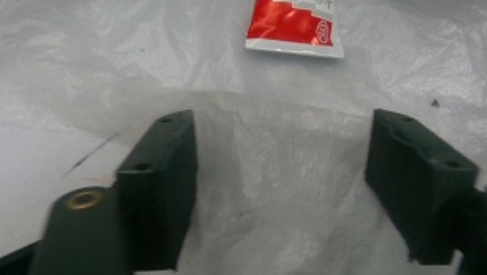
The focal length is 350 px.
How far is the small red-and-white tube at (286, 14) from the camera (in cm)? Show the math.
True span ≈ 2.8 cm
Edges: (253, 14), (333, 14)
Span in the image = 333 - 253 = 80 px
Depth = focal length × true span / span in the image = 350 × 2.8 / 80 = 12.2 cm
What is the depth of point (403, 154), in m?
0.079
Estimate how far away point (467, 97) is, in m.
0.117
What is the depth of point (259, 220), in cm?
9.9
